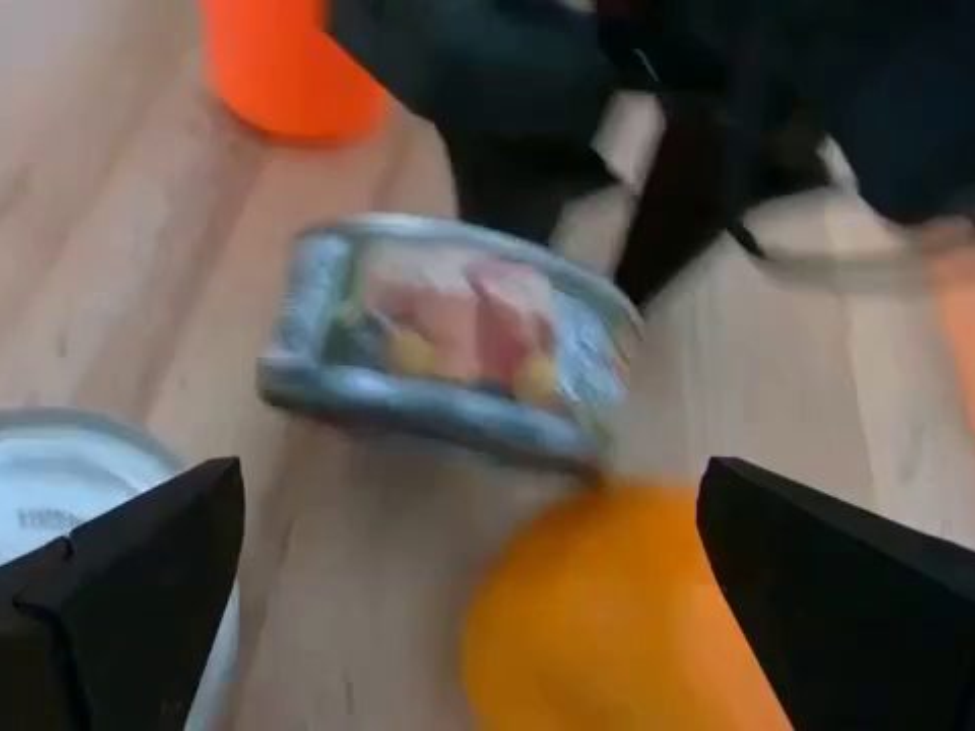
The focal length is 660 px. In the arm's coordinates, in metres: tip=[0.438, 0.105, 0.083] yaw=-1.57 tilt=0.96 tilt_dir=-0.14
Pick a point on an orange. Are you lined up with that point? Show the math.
Orange: pixel (602, 642)
Going straight down, the gripper lands at: (392, 600)
Error right in the picture ≈ 0.036 m
Error up in the picture ≈ -0.018 m
Picture right, in the arm's axes = (cos(yaw), sin(yaw)) = (cos(-1.57), sin(-1.57)) = (0.001, -1.000)
Picture up, in the arm's axes = (-sin(yaw), cos(yaw)) = (1.000, 0.001)
Move = error right · picture right + error up · picture up = 0.036 · (0.001, -1.000) + (-0.018) · (1.000, 0.001) = (-0.018, -0.036) m
Target = tip + move = (0.438, 0.105) + (-0.018, -0.036) = (0.420, 0.069) m
Distance to move = √((-0.018)² + (-0.036)²) = 0.040 m
Lined up (within 0.02 m)? 0.040 ≥ 0.02, so no
